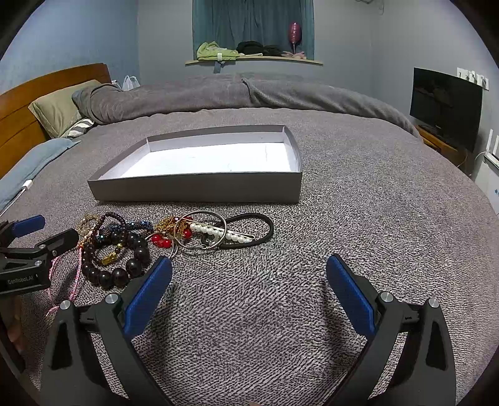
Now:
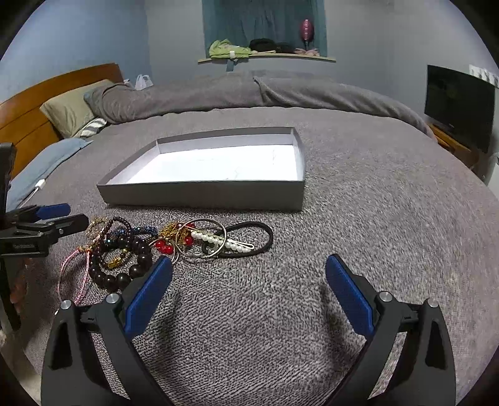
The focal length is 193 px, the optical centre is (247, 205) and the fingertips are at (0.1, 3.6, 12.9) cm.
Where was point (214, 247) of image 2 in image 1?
[214, 239]
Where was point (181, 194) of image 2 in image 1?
[176, 188]
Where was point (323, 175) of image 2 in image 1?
[316, 171]
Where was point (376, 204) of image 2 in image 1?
[369, 197]
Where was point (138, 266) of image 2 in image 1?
[135, 260]
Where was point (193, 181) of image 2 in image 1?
[189, 174]
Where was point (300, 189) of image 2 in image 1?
[297, 180]
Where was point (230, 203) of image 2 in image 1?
[227, 196]
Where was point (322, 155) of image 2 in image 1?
[314, 152]
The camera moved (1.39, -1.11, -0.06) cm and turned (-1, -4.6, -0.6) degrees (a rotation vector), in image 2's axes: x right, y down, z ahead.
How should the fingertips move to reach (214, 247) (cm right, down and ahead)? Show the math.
In image 1: (214, 239)
Lens distortion: small
Corrected for the turn = (214, 239) rotated by (1, 4.6, 0.6) degrees = (230, 235)
Parallax in x = 230 - 214 = 16 px
Pixels from centre = 230 - 247 = -17 px
Depth = (focal length * move right - pixels from centre * move ahead) / parallax = (193 * 1.39 - (-17) * (-0.06)) / 16 = (268.27 - 1.02) / 16 = 267.25 / 16 = 16.7 cm
Right of the camera ≈ -2.9 cm
Down from the camera ≈ 3.8 cm
From the fingertips = (right, down, depth) - fingertips = (-2.9, 3.8, 16.7) - (0.1, 3.6, 12.9) = (-3.0, 0.2, 3.8) cm
If I closed now, would that point be between the fingertips? no
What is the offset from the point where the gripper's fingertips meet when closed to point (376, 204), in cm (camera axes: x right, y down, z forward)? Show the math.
In image 1: (369, 197)
Lens distortion: too large to triangulate
Depth ≈ 18.9 cm
Right of the camera ≈ 15.3 cm
Down from the camera ≈ 0.0 cm
From the fingertips = (right, down, depth) - fingertips = (15.3, 0.0, 18.9) - (0.1, 3.6, 12.9) = (15.2, -3.6, 6.0) cm
If I closed now, would that point be between the fingertips? no
